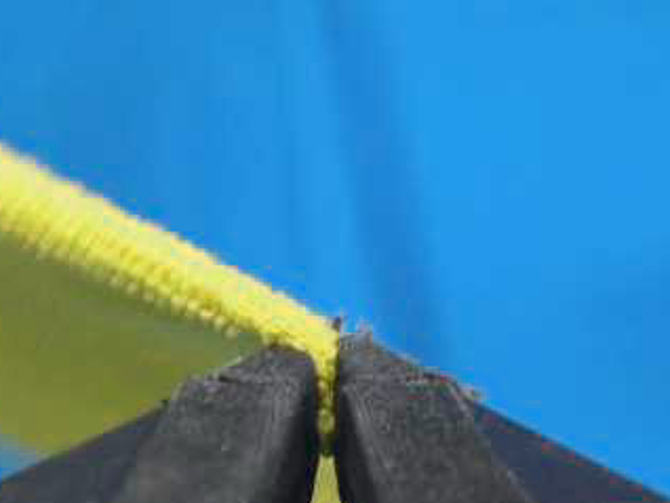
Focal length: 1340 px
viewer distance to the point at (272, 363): 14.9cm
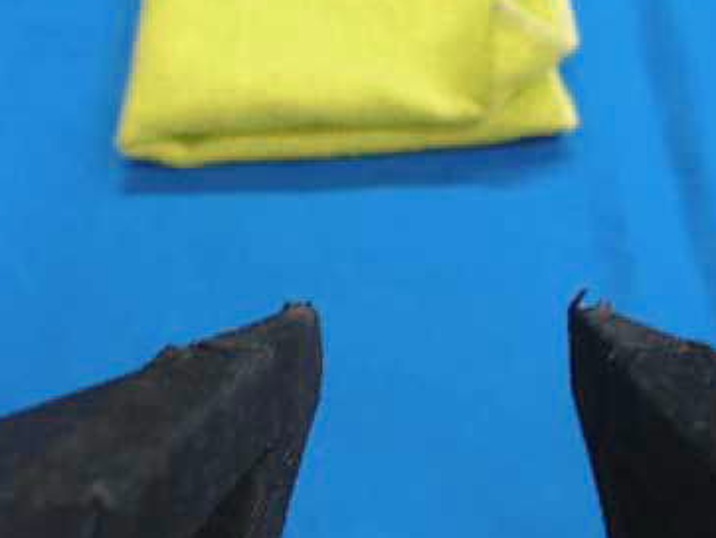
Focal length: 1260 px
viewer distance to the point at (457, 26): 42.3cm
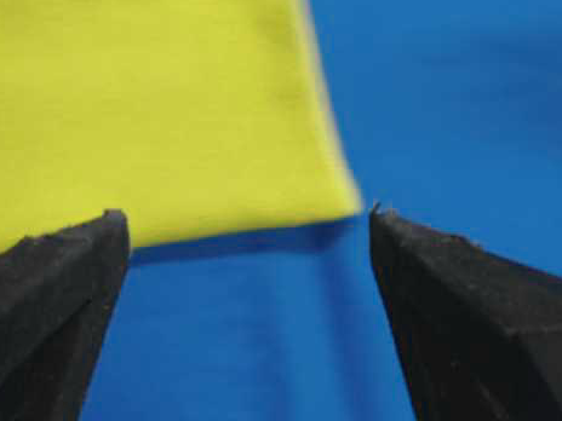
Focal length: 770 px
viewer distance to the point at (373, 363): 26.2cm
